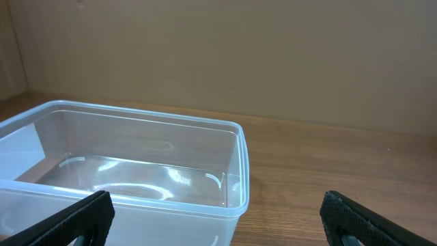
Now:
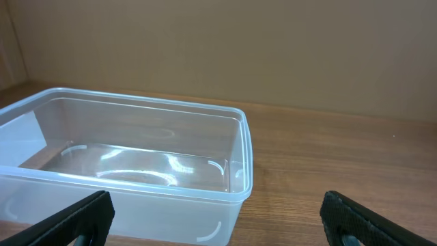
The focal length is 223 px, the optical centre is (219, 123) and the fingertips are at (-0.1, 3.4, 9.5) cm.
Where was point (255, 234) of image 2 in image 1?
out of view
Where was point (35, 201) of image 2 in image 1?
[31, 214]
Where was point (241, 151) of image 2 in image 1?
[238, 164]
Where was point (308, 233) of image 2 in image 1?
out of view
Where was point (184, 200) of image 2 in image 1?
[180, 215]
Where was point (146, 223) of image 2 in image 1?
[142, 238]
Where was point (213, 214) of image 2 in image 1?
[209, 229]
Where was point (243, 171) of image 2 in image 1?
[240, 184]
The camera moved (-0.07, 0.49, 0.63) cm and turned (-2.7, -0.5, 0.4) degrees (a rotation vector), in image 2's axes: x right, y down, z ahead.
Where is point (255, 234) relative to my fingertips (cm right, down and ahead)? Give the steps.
Match in image 1: out of view, so can't triangulate
Depth ~ 27.5 cm
Right of the camera = (x - centre x) * depth / focal length = (255 - 219) * 27.5 / 223 = 4.4 cm
Down from the camera = (y - centre y) * depth / focal length = (234 - 123) * 27.5 / 223 = 13.7 cm
Offset = (right, down, depth) - fingertips = (4.4, 13.7, 27.5) - (-0.1, 3.4, 9.5) = (4.5, 10.3, 18.0) cm
Between the fingers? no
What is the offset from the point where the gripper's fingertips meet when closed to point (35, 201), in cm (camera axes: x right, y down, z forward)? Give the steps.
Match in image 1: (31, 214)
Lens distortion: small
Without the rotation = (31, 214) rotated by (2.7, 0.5, -0.4) degrees = (38, 203)
Disparity in x = 38 - 35 = 3 px, too small to triangulate
Depth ~ 22.9 cm
Right of the camera ~ -19.2 cm
Down from the camera ~ 8.1 cm
Offset = (right, down, depth) - fingertips = (-19.2, 8.1, 22.9) - (-0.1, 3.4, 9.5) = (-19.1, 4.7, 13.4) cm
Between the fingers? no
